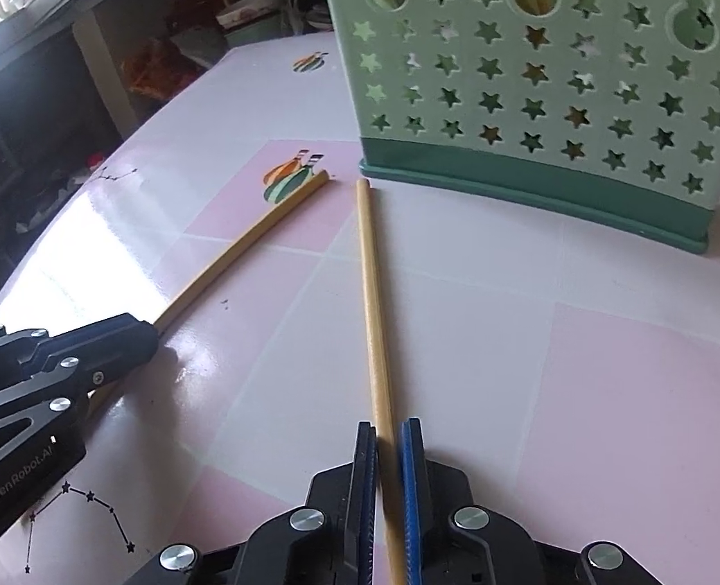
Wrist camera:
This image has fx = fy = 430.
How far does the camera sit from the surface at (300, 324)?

I'd say 16.8 cm.

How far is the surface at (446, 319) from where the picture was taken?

It's roughly 15.6 cm from the lens.

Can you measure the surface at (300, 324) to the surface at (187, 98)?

I get 35.9 cm.

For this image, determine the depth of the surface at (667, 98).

About 11.8 cm.

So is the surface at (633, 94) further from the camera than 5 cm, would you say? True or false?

true

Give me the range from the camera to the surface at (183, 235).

Depth: 22.9 cm.

